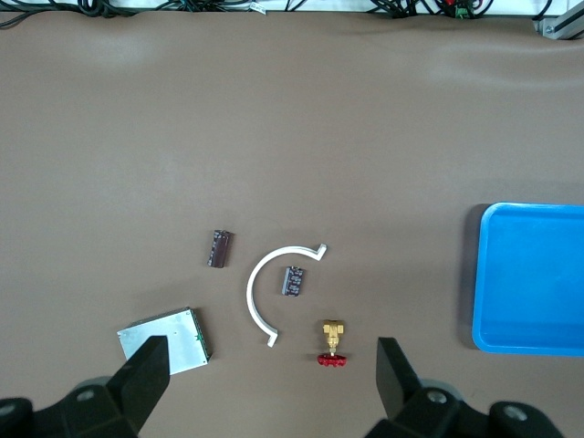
### Tell me if point 133,385 is beyond 0.24 m from the camera. Yes or no?
no

### What's the as-the-crow-flies distance from point 108,291 to point 133,385?
My estimate is 0.58 m.

### Report the depth value at point 153,213.
Roughly 0.62 m.

### which one closer to camera, point 140,392 or point 2,204?
point 140,392

### How much distance separates the camera from point 567,33?
Depth: 0.60 m.

### How far is point 295,225 from where the picture was taken?
Looks like 0.62 m.

